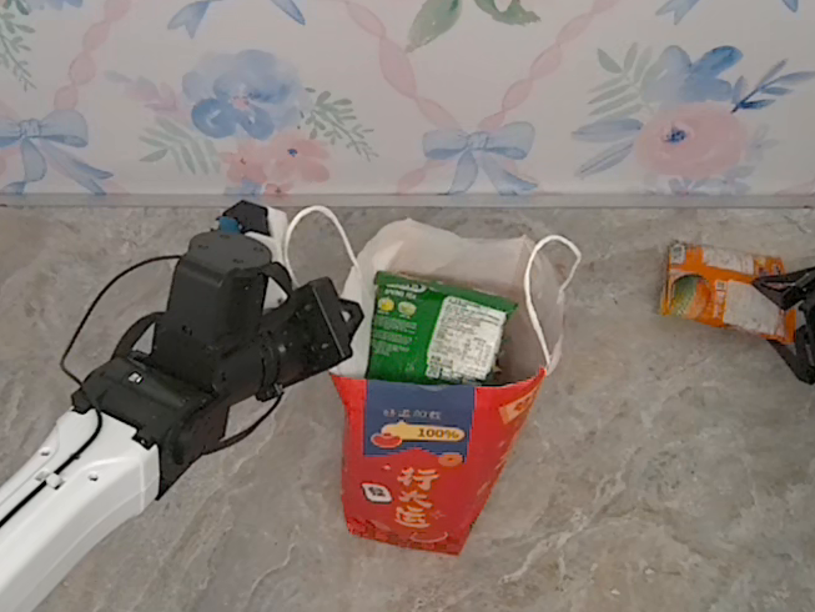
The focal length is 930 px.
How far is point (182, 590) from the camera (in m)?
0.900
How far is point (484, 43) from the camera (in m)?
1.090
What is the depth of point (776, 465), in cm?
99.7
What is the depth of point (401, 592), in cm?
90.1
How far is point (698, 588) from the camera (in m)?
0.907
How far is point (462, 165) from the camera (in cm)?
123.7
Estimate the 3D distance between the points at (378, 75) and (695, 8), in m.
0.369
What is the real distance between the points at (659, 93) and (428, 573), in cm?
64.6
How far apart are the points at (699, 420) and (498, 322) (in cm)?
36.3
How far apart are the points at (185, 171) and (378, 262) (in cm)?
47.0
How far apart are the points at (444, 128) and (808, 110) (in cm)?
45.0
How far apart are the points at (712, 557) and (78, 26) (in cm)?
89.3
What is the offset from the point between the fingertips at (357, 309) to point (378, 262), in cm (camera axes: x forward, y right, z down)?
5.2, 2.0, -4.2
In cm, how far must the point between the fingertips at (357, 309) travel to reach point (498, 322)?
12.2
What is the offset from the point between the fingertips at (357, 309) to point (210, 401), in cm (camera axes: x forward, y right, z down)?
-20.8, -9.6, 5.7
